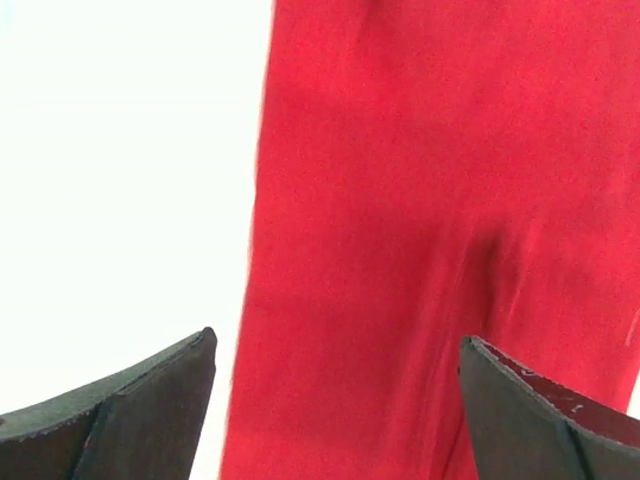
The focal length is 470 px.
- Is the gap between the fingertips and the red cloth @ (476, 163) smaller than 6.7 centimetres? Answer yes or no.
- No
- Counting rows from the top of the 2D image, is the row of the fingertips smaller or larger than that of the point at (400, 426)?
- Smaller
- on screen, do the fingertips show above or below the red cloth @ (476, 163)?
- Below
